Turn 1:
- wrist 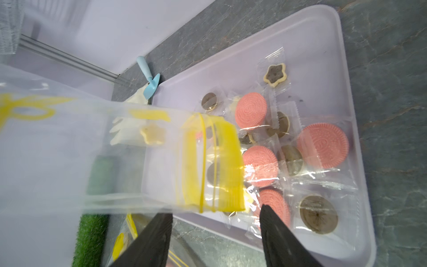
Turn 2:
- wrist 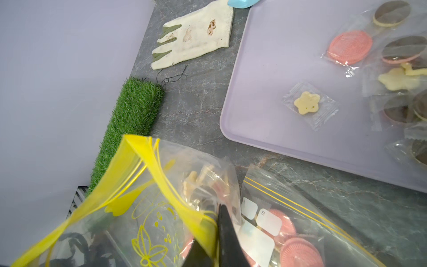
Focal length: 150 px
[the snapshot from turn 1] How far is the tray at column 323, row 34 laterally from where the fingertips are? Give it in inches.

Right 5.0 inches

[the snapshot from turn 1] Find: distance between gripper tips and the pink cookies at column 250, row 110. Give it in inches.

About 5.3 inches

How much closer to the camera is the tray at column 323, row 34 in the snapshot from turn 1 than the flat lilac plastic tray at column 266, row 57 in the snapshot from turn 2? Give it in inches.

3.3 inches

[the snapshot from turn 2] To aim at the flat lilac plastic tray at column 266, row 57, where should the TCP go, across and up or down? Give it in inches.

Right 3.5 inches, up 3.0 inches

